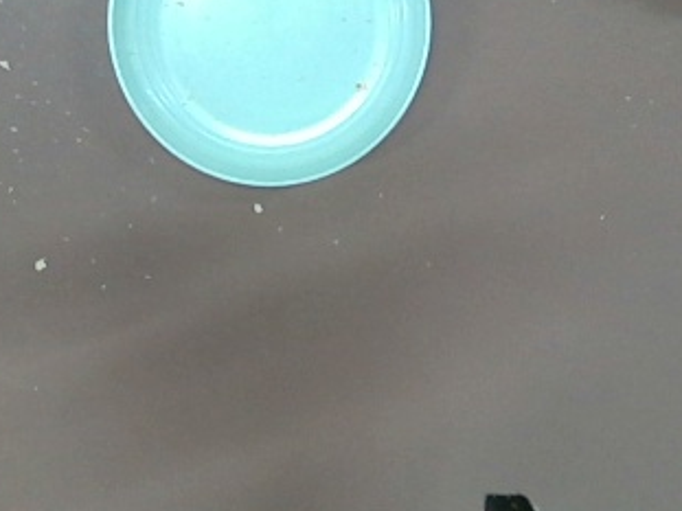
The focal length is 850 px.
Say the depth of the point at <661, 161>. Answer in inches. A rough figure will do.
23 in
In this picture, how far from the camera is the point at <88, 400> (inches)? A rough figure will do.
23 in
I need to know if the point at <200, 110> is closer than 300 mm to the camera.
No
